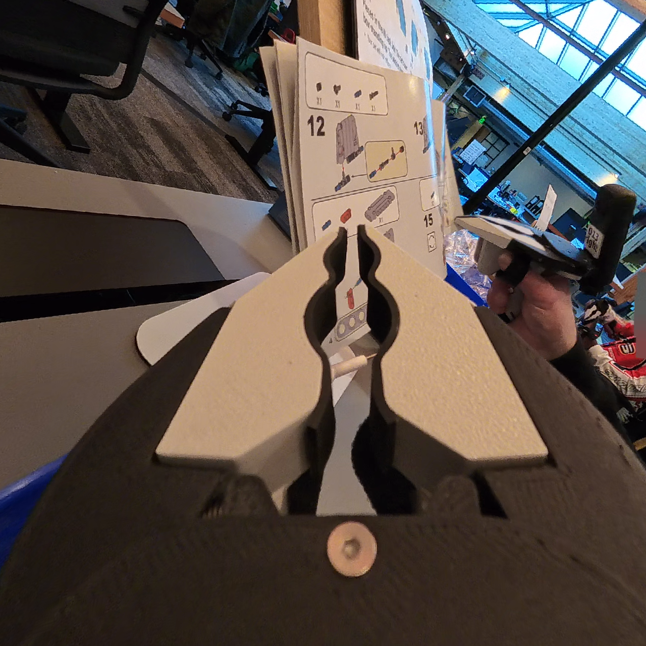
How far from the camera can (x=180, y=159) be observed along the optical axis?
2.14 metres

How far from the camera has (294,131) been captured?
0.444 ft

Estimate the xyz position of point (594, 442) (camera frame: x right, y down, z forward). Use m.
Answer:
(0.045, 0.019, 0.065)

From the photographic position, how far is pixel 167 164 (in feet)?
6.62

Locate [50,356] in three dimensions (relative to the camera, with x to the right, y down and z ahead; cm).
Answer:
(-17.5, 1.7, 28.1)

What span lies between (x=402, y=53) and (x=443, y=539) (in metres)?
0.29

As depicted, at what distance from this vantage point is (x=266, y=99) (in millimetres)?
4350

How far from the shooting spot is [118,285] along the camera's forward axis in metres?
0.35

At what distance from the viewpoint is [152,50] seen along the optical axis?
303.0 cm

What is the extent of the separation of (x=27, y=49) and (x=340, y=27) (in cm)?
113.8

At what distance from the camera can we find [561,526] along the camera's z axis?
56mm

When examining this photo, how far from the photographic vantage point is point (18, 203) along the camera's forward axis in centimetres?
34.1

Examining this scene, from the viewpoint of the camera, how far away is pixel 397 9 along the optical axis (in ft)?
0.76

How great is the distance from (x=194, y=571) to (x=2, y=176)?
423mm

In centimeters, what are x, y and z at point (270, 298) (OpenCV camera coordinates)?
(-1.2, -0.7, 9.9)

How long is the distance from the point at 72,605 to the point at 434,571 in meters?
0.04
